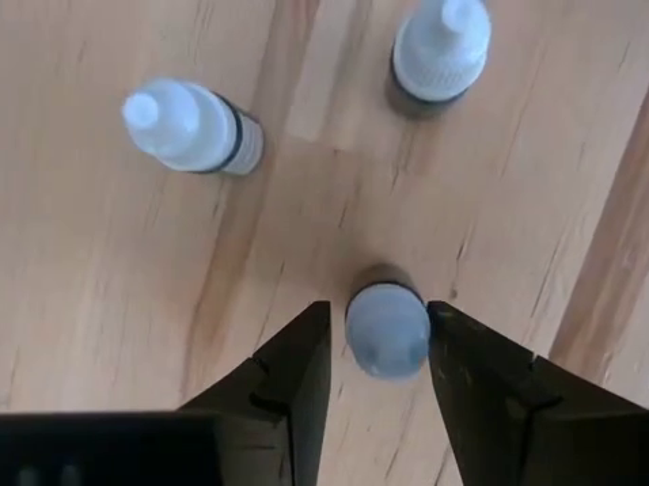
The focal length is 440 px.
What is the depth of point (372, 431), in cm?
12.7
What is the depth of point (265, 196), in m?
0.12
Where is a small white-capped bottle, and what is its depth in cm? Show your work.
Location: (188, 126)
Edges: (171, 167), (213, 94)
Span in pixels = sqrt((213 - 171)**2 + (167 - 94)**2) = 84 px
True span ~ 1.6 cm
Distance = focal length * true span / span in pixels = 440 * 1.6 / 84 = 8.4 cm
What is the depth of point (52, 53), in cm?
11.9
